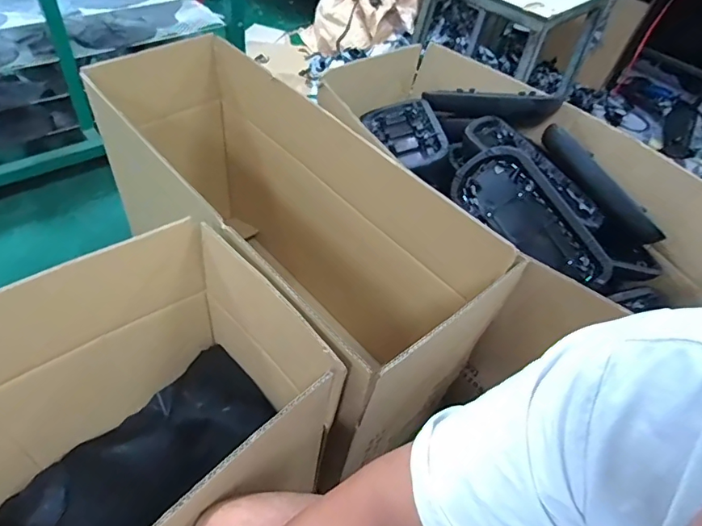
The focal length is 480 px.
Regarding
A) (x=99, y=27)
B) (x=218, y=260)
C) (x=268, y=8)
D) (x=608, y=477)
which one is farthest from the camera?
(x=268, y=8)

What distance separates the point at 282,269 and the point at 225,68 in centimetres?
52.7

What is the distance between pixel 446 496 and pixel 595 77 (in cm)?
187.0

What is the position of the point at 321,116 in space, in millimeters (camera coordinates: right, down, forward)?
(-54, -267, 869)

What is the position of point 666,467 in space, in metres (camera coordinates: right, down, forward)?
(0.146, 0.095, 0.233)

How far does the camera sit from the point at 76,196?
4.514ft

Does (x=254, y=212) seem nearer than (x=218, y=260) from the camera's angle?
No

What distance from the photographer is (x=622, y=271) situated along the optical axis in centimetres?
87.1

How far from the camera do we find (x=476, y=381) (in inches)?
37.14

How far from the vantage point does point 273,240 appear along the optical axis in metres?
1.250

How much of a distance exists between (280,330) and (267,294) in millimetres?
52

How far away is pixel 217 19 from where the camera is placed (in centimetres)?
148.2

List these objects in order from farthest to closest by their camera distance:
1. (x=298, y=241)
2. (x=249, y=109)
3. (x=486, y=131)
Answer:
1. (x=298, y=241)
2. (x=249, y=109)
3. (x=486, y=131)

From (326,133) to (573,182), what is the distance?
455mm

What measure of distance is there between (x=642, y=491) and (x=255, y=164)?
1.032 m

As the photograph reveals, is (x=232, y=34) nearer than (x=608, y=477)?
No

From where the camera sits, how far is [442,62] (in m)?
1.090

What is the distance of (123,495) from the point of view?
2.247 feet

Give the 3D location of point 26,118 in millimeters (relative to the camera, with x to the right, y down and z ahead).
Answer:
(-935, -415, 1321)

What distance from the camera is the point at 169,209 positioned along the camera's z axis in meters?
1.061

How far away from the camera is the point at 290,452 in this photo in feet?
1.946

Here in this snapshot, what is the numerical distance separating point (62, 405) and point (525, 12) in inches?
48.34
